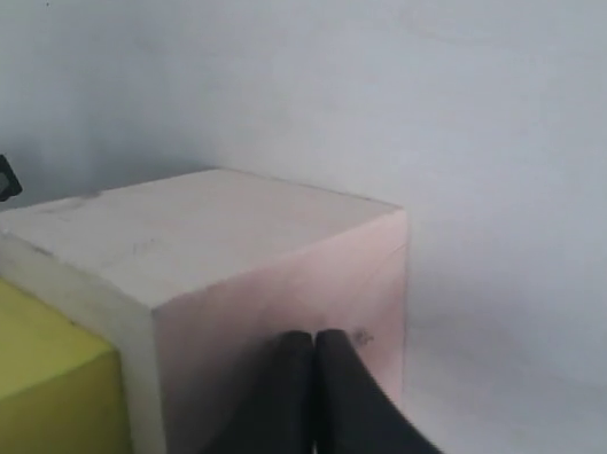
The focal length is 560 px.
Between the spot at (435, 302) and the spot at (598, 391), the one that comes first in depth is the spot at (598, 391).
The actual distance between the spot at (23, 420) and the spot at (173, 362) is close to 2.6 centimetres.
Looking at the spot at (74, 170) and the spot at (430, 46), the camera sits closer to the spot at (430, 46).
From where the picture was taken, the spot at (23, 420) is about 9.9 centimetres away.
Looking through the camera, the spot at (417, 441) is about 7.7 centimetres away.
